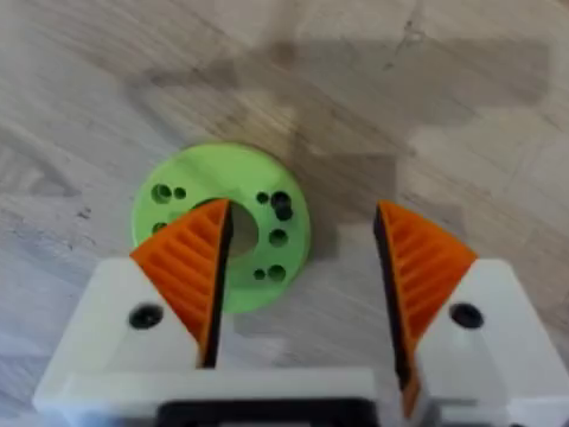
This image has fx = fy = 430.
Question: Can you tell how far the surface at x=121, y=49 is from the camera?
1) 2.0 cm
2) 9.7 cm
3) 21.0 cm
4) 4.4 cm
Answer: 3) 21.0 cm

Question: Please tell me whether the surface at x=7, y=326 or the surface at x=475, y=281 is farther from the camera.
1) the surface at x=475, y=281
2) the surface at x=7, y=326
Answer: 2) the surface at x=7, y=326

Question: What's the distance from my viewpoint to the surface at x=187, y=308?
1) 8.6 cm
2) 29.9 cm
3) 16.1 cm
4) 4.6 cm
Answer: 3) 16.1 cm

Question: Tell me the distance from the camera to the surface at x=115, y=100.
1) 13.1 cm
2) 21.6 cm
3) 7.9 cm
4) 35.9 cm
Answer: 2) 21.6 cm

